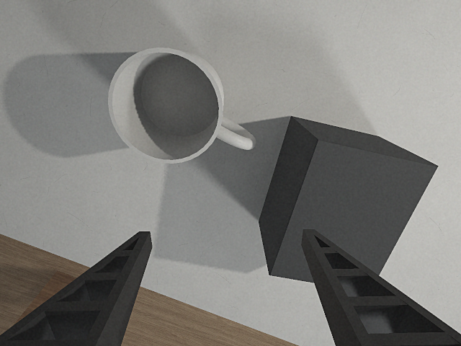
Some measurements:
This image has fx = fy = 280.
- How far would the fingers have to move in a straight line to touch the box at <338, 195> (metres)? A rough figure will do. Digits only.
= 0.13
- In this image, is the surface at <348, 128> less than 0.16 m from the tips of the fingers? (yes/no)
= No.
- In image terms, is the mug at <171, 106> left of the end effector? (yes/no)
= Yes.
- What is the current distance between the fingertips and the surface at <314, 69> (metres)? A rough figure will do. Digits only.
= 0.21
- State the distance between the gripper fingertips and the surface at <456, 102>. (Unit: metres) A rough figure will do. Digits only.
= 0.29
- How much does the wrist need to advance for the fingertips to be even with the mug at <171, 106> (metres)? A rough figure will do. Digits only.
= 0.18
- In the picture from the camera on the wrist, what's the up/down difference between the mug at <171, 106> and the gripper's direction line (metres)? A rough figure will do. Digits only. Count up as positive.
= +0.02
